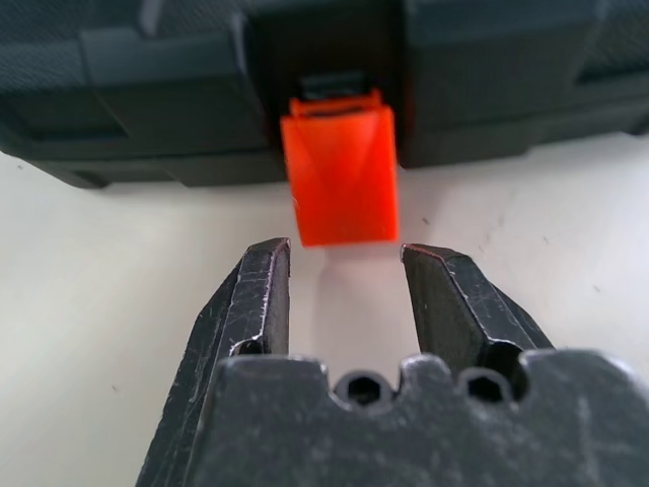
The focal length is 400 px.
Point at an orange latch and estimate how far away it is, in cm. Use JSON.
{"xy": [339, 141], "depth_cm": 9.7}
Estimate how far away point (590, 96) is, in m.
0.096
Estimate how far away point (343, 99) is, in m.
0.099
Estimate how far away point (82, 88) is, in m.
0.093
